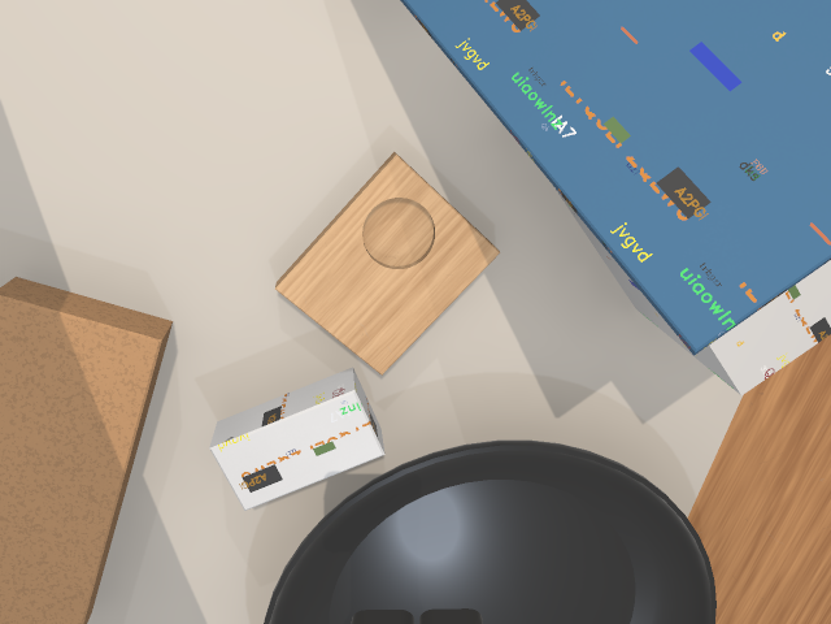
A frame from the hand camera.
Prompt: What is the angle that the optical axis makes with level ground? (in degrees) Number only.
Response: 70

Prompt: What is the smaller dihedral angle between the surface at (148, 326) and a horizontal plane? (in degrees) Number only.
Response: 90

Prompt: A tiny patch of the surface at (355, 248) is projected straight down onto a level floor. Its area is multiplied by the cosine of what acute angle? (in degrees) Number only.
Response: 0

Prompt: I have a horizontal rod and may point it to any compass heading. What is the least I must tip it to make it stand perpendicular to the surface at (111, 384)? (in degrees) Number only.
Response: 90

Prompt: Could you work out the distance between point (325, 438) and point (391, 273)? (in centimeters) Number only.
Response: 6.5

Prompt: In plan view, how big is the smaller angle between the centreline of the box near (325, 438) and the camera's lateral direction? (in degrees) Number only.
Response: 21

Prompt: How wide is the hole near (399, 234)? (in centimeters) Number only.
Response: 2.6

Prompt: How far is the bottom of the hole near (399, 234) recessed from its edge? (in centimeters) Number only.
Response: 0.4

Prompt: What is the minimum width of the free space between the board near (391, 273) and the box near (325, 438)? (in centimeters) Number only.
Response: 0.7

